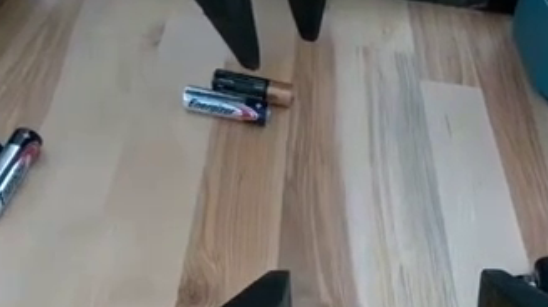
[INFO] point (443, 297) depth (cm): 25
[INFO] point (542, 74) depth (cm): 36
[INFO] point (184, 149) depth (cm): 30
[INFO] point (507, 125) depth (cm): 34
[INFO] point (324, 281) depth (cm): 25
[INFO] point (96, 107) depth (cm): 32
